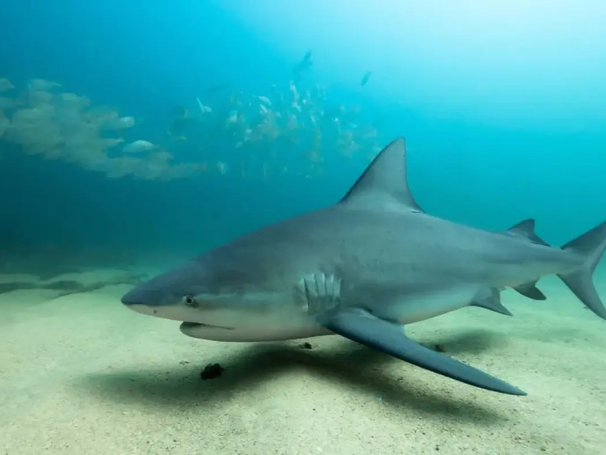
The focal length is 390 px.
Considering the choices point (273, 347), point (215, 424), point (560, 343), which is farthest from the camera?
point (560, 343)

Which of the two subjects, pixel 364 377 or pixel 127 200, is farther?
pixel 127 200

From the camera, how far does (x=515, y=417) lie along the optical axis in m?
1.96

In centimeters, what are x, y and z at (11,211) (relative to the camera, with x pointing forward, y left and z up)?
(2464, 1775, 98)

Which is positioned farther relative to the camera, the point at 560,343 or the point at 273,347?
the point at 560,343

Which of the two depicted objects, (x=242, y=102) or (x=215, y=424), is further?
(x=242, y=102)

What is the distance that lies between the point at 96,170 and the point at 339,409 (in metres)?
30.9

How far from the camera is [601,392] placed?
7.77 ft

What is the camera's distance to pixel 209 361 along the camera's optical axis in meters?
2.91

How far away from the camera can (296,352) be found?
306cm

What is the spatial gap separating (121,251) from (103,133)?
353 inches

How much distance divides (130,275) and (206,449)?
994 cm

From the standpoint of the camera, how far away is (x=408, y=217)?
3273 mm

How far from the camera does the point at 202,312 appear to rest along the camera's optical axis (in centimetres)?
214

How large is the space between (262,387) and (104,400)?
0.83 m

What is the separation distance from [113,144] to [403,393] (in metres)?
24.4

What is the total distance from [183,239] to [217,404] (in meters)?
48.7

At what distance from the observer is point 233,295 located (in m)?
2.21

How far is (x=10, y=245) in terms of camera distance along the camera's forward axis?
18.8 meters

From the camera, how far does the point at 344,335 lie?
2.30 meters

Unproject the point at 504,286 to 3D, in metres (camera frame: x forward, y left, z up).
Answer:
(3.56, -1.87, -0.55)

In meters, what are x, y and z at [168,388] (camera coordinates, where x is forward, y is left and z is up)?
(2.32, 0.78, -0.94)

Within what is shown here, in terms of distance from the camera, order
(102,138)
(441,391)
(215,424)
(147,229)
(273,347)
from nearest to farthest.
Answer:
(215,424), (441,391), (273,347), (102,138), (147,229)
